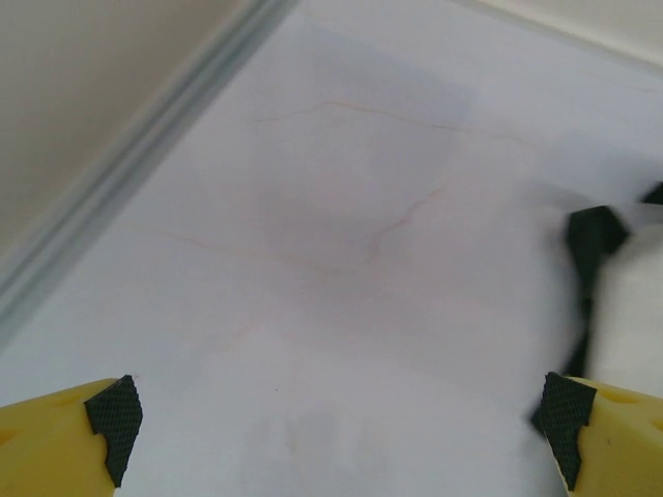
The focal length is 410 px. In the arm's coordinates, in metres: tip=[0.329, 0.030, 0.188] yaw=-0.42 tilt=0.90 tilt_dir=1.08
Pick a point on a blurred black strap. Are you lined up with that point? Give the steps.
Blurred black strap: pixel (591, 243)
Going straight down, the gripper lands at: (312, 426)
Offset right in the picture ≈ 0.188 m
Offset up in the picture ≈ 0.113 m
Picture right, in the arm's axes = (cos(yaw), sin(yaw)) = (cos(-0.42), sin(-0.42)) = (0.913, -0.408)
Picture up, in the arm's axes = (-sin(yaw), cos(yaw)) = (0.408, 0.913)
Move = offset right × picture right + offset up × picture up = 0.188 × (0.913, -0.408) + 0.113 × (0.408, 0.913) = (0.218, 0.026) m
Goal = tip + move = (0.329, 0.030) + (0.218, 0.026) = (0.547, 0.056) m
Length of the move = √(0.218² + 0.026²) = 0.220 m
Lined up (within 0.02 m)? 0.220 ≥ 0.02, so no
